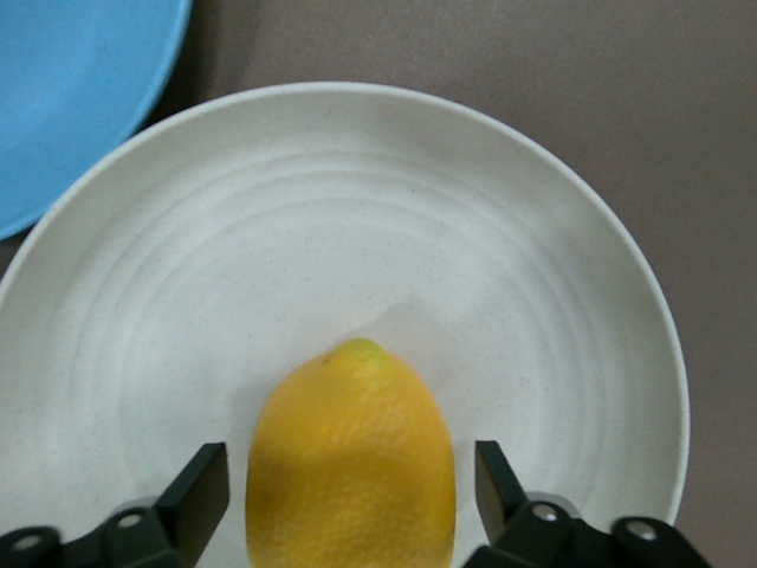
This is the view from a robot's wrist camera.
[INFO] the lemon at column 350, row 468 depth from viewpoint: 5 inches
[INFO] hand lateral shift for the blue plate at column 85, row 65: left 3 inches
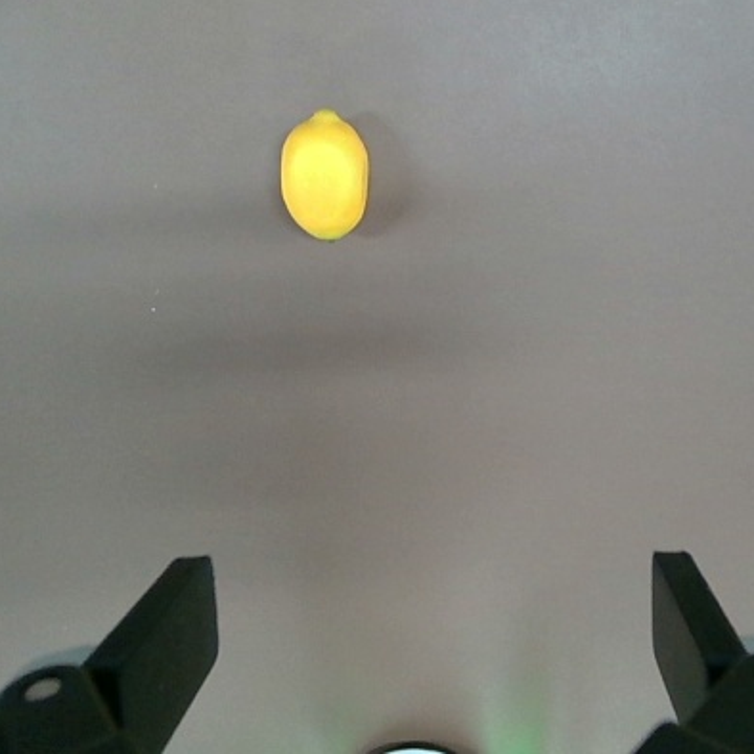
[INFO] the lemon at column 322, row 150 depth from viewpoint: 20 inches
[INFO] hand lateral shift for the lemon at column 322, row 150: left 4 inches
